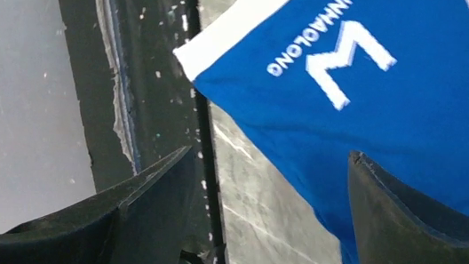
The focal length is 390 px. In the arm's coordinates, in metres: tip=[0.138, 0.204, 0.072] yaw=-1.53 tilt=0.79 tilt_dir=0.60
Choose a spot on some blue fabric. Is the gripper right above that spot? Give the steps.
Blue fabric: pixel (440, 117)
Where the gripper would land: (320, 128)
Error right in the picture ~ 0.054 m
Error up in the picture ~ 0.011 m
Picture right, in the arm's axes = (cos(yaw), sin(yaw)) = (cos(-1.53), sin(-1.53)) = (0.041, -0.999)
Picture up, in the arm's axes = (-sin(yaw), cos(yaw)) = (0.999, 0.041)
Move = error right * picture right + error up * picture up = 0.054 * (0.041, -0.999) + 0.011 * (0.999, 0.041) = (0.013, -0.053) m
Goal = tip + move = (0.138, 0.204) + (0.013, -0.053) = (0.151, 0.151) m
Length of the move = sqrt(0.013**2 + (-0.053)**2) = 0.055 m
Lined up (within 0.02 m)? 0.055 >= 0.02, so no
